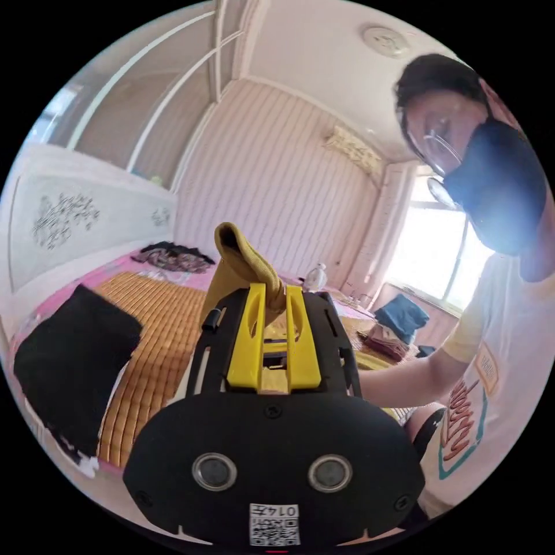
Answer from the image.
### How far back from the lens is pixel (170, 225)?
1.44 metres

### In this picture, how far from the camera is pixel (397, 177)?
1.72 metres

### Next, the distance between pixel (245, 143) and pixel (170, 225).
1.22 metres

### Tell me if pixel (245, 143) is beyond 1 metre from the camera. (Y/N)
Y

